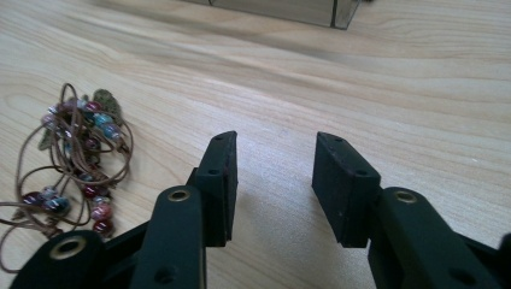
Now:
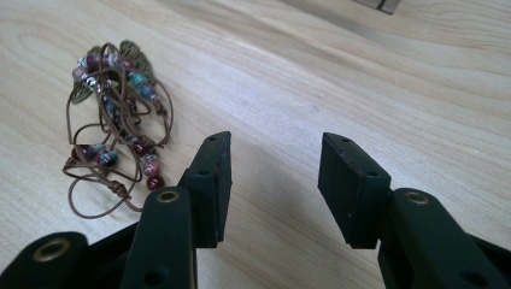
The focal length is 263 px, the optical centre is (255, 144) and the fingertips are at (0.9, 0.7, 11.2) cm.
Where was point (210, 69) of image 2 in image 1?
[177, 106]
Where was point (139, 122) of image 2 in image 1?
[98, 162]
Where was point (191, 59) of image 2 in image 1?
[159, 99]
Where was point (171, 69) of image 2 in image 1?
[139, 109]
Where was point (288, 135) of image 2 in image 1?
[255, 161]
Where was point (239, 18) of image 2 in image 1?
[207, 59]
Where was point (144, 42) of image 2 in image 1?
[117, 90]
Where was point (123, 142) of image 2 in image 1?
[76, 181]
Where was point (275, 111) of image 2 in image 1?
[241, 138]
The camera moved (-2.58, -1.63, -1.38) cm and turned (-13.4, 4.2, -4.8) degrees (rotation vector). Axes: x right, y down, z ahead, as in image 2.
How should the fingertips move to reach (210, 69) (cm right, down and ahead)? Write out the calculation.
Match in image 1: (177, 106)
Lens distortion: small
Corrected for the turn = (177, 106) rotated by (13.4, -4.2, 4.8) degrees = (156, 30)
Parallax in x = 156 - 210 = -54 px
Pixels from centre = 156 - 255 = -99 px
Depth = (focal length * move right - pixels from centre * move ahead) / parallax = (263 * (-2.58) - (-99) * (-1.38)) / (-54) = (-678.54 - 136.62) / (-54) = -815.16 / (-54) = 15.1 cm
Right of the camera = (x - centre x) * depth / focal length = (210 - 255) * 15.1 / 263 = -2.6 cm
Down from the camera = (y - centre y) * depth / focal length = (69 - 144) * 15.1 / 263 = -4.3 cm
From the fingertips = (right, down, depth) - fingertips = (-2.6, -4.3, 15.1) - (0.9, 0.7, 11.2) = (-3.5, -5.0, 3.9) cm
Would closing now pinch that exact spot? no
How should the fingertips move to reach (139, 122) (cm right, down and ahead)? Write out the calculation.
Match in image 1: (98, 162)
Lens distortion: small
Corrected for the turn = (98, 162) rotated by (13.4, -4.2, 4.8) degrees = (69, 84)
Parallax in x = 69 - 139 = -70 px
Pixels from centre = 69 - 255 = -186 px
Depth = (focal length * move right - pixels from centre * move ahead) / parallax = (263 * (-2.58) - (-186) * (-1.38)) / (-70) = (-678.54 - 256.68) / (-70) = -935.22 / (-70) = 13.4 cm
Right of the camera = (x - centre x) * depth / focal length = (139 - 255) * 13.4 / 263 = -5.9 cm
Down from the camera = (y - centre y) * depth / focal length = (122 - 144) * 13.4 / 263 = -1.1 cm
From the fingertips = (right, down, depth) - fingertips = (-5.9, -1.1, 13.4) - (0.9, 0.7, 11.2) = (-6.8, -1.8, 2.2) cm
Would closing now pinch that exact spot? no
